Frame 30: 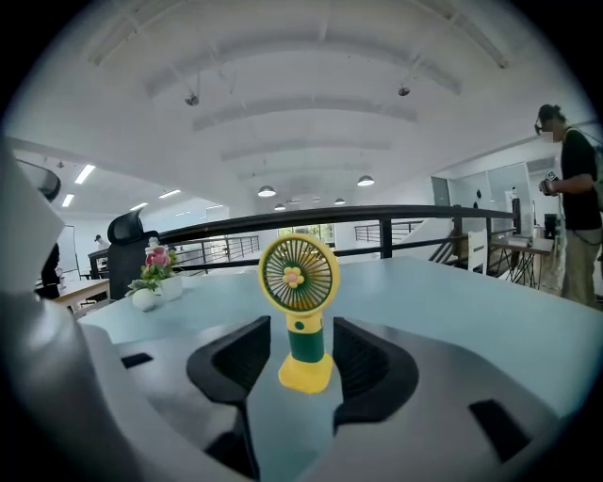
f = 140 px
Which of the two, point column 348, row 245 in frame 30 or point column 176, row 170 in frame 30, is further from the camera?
Point column 348, row 245 in frame 30
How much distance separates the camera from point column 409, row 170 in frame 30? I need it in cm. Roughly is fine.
About 347 centimetres
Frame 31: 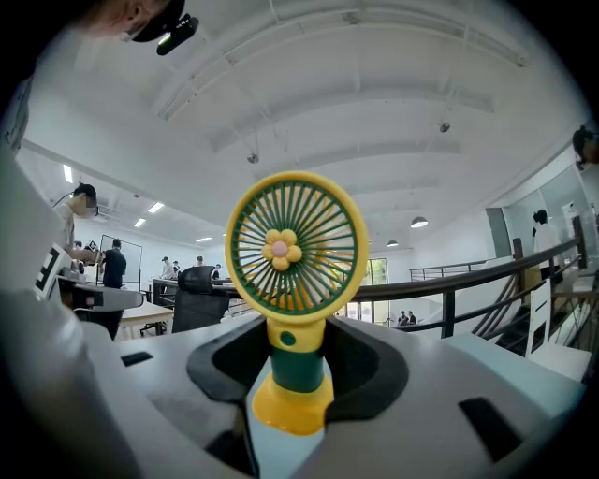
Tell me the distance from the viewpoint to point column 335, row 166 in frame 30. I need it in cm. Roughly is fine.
About 493 centimetres
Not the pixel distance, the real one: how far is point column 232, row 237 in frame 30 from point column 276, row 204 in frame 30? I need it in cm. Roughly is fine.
About 264 centimetres
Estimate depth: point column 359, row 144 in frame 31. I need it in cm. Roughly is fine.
About 257 centimetres
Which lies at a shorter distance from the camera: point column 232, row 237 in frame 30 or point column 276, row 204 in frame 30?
Point column 232, row 237 in frame 30
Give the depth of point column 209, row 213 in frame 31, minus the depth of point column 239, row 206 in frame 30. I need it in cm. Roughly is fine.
-300 centimetres
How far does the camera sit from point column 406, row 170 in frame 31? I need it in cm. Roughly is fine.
About 308 centimetres
